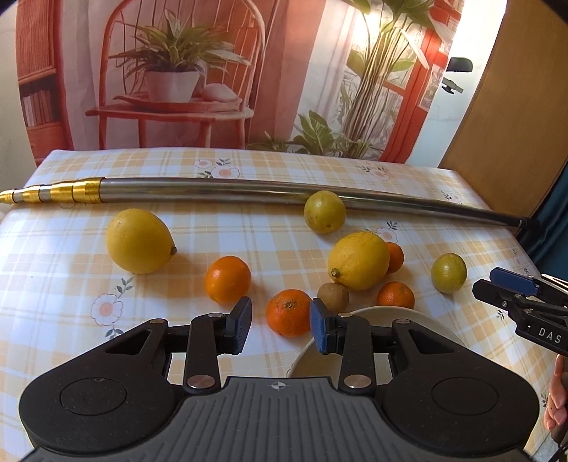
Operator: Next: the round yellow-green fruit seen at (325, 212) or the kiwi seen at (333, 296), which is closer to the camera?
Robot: The kiwi.
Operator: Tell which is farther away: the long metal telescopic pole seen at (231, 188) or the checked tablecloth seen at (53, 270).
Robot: The long metal telescopic pole.
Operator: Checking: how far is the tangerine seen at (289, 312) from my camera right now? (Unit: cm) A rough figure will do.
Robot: 19 centimeters.
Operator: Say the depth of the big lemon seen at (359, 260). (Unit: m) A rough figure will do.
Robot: 0.22 meters.
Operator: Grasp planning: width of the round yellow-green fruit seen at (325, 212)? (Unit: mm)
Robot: 46 millimeters.
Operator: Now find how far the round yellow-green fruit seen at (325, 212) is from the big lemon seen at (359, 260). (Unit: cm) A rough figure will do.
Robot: 7 centimeters.
